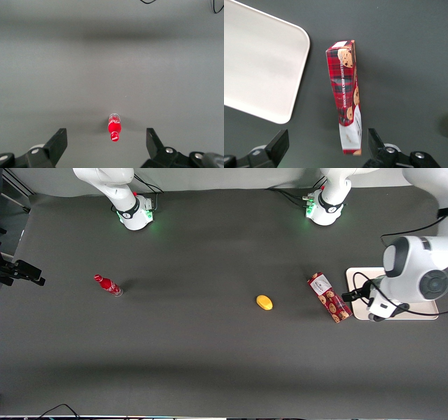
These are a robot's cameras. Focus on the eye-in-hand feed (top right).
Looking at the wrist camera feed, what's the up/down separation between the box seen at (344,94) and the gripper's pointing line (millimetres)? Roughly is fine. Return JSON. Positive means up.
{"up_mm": 26}
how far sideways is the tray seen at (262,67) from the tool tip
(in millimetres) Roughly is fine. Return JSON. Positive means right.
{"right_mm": -161}
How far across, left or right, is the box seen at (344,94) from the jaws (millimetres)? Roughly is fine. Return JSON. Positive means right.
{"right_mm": 26}
